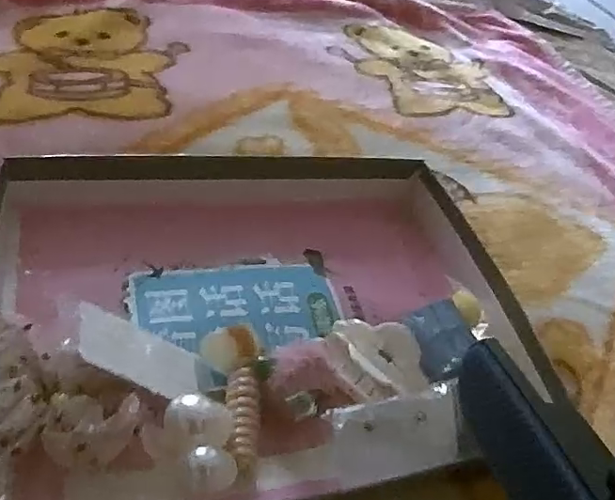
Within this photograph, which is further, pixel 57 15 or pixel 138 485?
pixel 57 15

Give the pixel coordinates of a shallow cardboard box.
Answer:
(211, 167)

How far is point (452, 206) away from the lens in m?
0.401

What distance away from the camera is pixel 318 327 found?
0.338 metres

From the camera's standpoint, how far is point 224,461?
0.774ft

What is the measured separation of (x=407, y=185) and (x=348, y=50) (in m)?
0.256

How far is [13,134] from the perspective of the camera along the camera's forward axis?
0.387 meters

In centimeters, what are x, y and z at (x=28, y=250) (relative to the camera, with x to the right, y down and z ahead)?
(-16.6, 0.3, 31.9)

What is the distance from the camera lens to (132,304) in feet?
1.029

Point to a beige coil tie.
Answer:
(244, 404)

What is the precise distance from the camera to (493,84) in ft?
2.169

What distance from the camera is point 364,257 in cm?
39.2

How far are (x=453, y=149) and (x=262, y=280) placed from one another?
26.6 cm

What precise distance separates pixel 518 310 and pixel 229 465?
200 mm

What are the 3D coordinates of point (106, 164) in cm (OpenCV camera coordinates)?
(-12.7, -5.4, 34.9)

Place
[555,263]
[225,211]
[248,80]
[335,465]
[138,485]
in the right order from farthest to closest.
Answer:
1. [248,80]
2. [555,263]
3. [225,211]
4. [335,465]
5. [138,485]

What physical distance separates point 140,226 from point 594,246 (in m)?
0.383

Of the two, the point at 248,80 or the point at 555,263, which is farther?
the point at 248,80

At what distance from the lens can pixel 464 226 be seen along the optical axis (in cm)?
39.0
